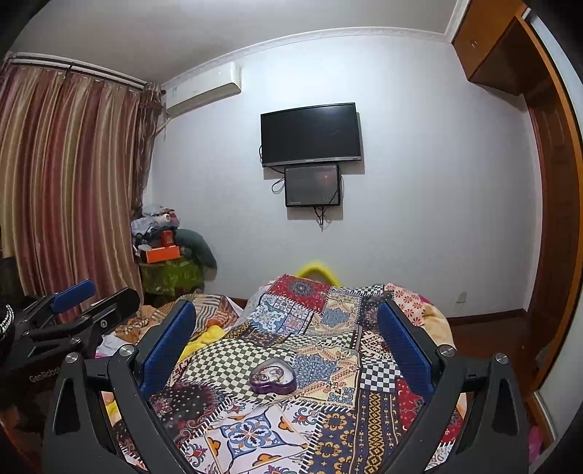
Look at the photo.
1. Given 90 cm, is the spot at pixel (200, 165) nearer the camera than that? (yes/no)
No.
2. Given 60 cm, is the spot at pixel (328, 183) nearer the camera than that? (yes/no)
No.
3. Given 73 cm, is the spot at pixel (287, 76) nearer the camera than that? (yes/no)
No.
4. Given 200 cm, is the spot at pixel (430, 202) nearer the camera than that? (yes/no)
Yes.
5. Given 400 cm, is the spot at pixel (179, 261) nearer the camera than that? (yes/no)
Yes.
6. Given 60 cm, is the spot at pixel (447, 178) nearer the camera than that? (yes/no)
No.
